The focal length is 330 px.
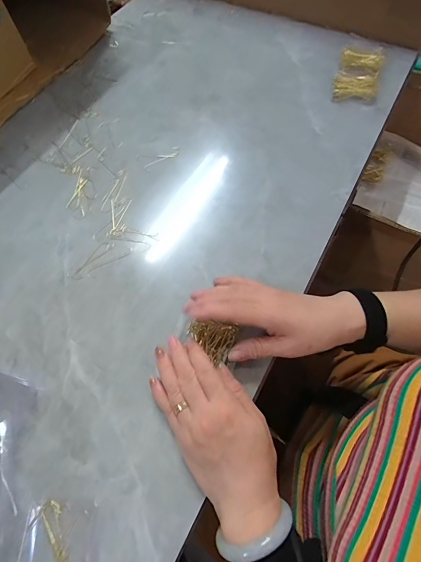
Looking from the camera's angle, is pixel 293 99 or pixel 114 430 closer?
pixel 114 430

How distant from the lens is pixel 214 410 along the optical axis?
299 millimetres

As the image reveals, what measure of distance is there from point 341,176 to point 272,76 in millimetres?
261

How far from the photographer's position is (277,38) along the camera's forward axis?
0.643 m

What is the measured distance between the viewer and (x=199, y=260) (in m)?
0.418

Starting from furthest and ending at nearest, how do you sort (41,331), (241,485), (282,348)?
1. (41,331)
2. (282,348)
3. (241,485)

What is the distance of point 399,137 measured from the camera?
75.0 centimetres

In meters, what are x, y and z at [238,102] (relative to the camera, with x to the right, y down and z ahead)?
(0.050, -0.317, 0.564)

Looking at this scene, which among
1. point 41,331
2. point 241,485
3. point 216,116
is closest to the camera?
point 241,485

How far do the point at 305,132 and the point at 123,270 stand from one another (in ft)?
1.197

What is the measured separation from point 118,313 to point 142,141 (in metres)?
0.289

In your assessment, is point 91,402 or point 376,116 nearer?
point 91,402

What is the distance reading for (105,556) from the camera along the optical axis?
0.971ft

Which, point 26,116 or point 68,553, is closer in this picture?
point 68,553

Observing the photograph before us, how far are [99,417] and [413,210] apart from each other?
71.9 centimetres

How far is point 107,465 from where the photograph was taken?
32.6 cm

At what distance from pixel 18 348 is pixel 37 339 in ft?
0.071

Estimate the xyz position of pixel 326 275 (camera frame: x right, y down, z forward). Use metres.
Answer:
(0.277, -0.014, 0.797)

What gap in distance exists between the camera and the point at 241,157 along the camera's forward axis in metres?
0.488

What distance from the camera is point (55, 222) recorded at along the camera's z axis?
447 millimetres

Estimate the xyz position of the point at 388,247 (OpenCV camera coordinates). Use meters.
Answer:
(0.314, -0.060, 0.589)

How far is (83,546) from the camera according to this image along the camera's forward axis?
0.984 feet

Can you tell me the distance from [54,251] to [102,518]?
30.1cm
